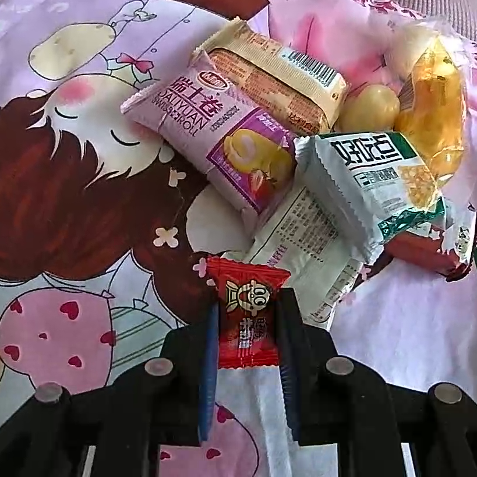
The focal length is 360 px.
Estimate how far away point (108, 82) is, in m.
0.213
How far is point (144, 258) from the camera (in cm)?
17.5
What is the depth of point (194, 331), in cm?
9.6
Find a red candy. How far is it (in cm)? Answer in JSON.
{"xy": [246, 320], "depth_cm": 11.4}
